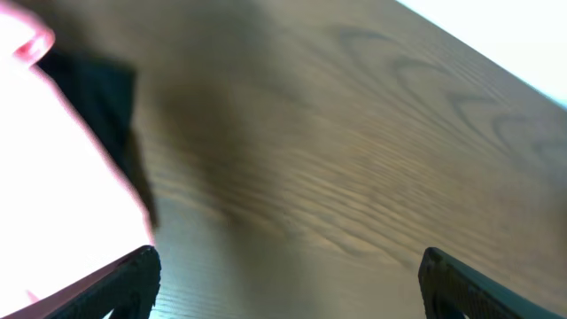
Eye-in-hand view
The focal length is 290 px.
estimated depth of the surface at column 415, row 89 = 16 inches.
estimated depth of the surface at column 2, row 150 = 7 inches.
estimated depth of the surface at column 437, row 129 = 16 inches.
estimated depth of the surface at column 26, row 266 = 7 inches.
estimated depth of the surface at column 470, row 135 = 17 inches.
estimated depth of the surface at column 536, row 31 = 16 inches.
the surface at column 243, row 268 z-depth = 11 inches.
